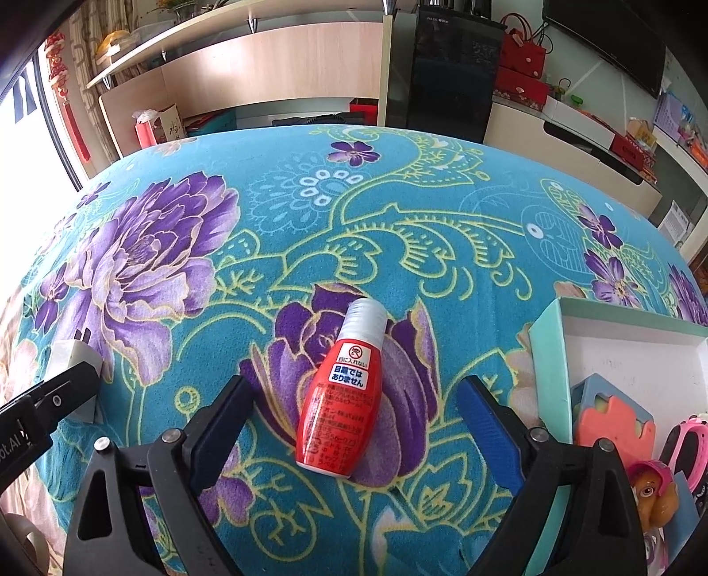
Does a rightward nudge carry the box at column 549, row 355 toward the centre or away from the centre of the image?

away from the centre

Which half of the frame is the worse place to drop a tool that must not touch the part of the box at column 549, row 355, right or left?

right

